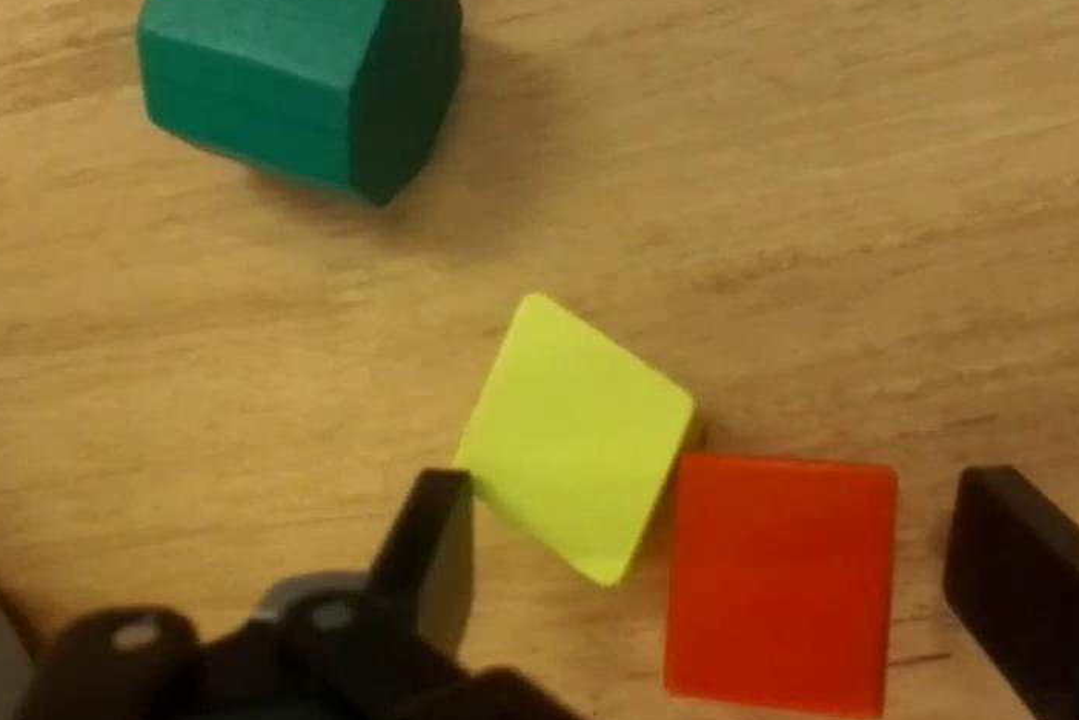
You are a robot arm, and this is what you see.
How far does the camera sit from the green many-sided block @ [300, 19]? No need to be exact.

The green many-sided block @ [300, 19] sits about 0.16 m away.

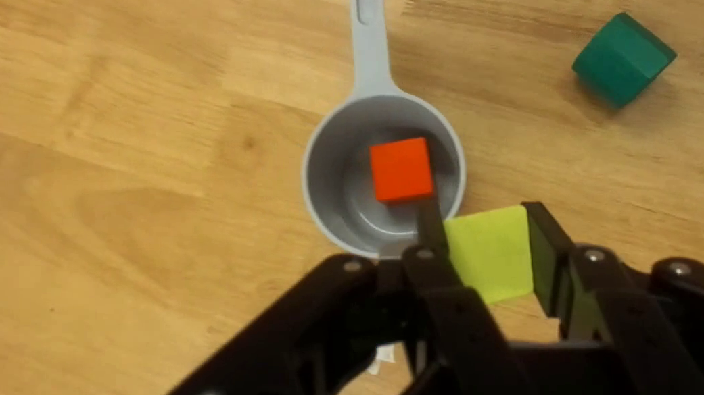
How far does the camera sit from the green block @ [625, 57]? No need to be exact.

The green block @ [625, 57] sits about 0.26 m away.

